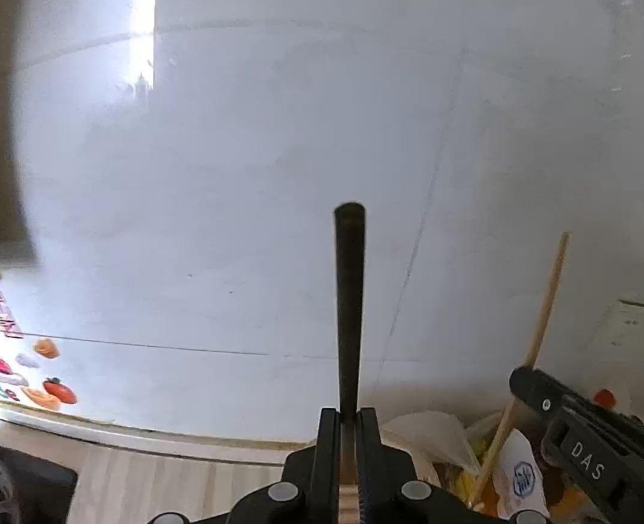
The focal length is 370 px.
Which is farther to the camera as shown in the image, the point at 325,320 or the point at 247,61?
the point at 325,320

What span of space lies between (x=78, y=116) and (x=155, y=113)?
0.068 meters

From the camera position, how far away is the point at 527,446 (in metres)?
0.315

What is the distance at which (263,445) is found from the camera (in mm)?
452

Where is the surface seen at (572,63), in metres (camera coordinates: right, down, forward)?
(0.176, -0.157, 0.197)

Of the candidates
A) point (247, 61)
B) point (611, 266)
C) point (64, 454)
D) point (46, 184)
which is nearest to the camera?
point (247, 61)

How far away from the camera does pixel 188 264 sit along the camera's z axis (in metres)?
0.300

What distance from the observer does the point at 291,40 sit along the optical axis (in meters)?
0.205

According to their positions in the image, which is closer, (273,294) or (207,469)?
(273,294)

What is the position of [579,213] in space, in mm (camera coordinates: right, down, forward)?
(224, -53, 267)

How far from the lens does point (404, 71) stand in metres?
0.216

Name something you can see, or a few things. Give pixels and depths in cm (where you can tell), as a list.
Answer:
- counter [149, 491]: 40.1 cm
- black-handled utensil [349, 298]

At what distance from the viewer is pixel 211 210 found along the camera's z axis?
0.273m

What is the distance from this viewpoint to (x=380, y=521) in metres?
0.064

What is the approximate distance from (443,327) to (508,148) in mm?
185

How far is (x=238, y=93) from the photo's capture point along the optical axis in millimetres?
225

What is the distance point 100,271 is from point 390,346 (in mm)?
293

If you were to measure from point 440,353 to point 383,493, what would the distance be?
1.036 ft
